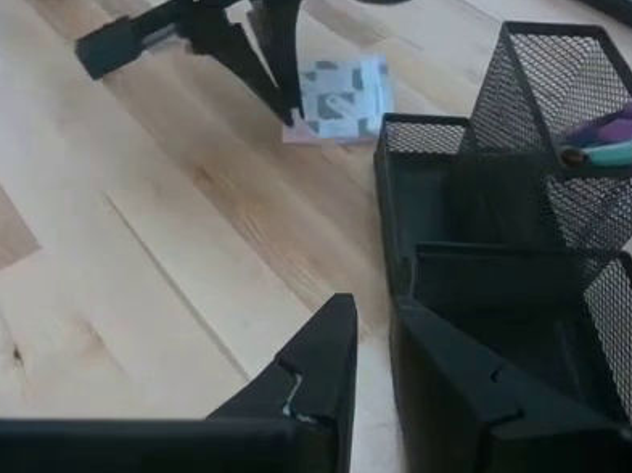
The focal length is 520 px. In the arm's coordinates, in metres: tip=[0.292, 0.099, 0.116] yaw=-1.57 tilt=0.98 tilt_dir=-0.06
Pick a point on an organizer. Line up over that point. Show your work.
Organizer: pixel (517, 280)
Spot straight below the gripper: (319, 456)
Error right in the picture ≈ 0.091 m
Error up in the picture ≈ 0.074 m
Picture right, in the arm's axes = (cos(yaw), sin(yaw)) = (cos(-1.57), sin(-1.57)) = (0.001, -1.000)
Picture up, in the arm's axes = (-sin(yaw), cos(yaw)) = (1.000, 0.001)
Move = error right × picture right + error up × picture up = 0.091 × (0.001, -1.000) + 0.074 × (1.000, 0.001) = (0.074, -0.091) m
New position = tip + move = (0.292, 0.099) + (0.074, -0.091) = (0.366, 0.008) m
Distance to move = √(0.074² + (-0.091)²) = 0.117 m
Already lined up (within 0.02 m)? 0.117 ≥ 0.02, so no
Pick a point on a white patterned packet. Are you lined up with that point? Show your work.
White patterned packet: pixel (338, 98)
Spot straight below the gripper: (319, 456)
Error right in the picture ≈ 0.011 m
Error up in the picture ≈ 0.228 m
Picture right, in the arm's axes = (cos(yaw), sin(yaw)) = (cos(-1.57), sin(-1.57)) = (0.001, -1.000)
Picture up, in the arm's axes = (-sin(yaw), cos(yaw)) = (1.000, 0.001)
Move = error right × picture right + error up × picture up = 0.011 × (0.001, -1.000) + 0.228 × (1.000, 0.001) = (0.228, -0.011) m
New position = tip + move = (0.292, 0.099) + (0.228, -0.011) = (0.520, 0.088) m
Distance to move = √(0.228² + (-0.011)²) = 0.228 m
Lined up (within 0.02 m)? 0.228 ≥ 0.02, so no
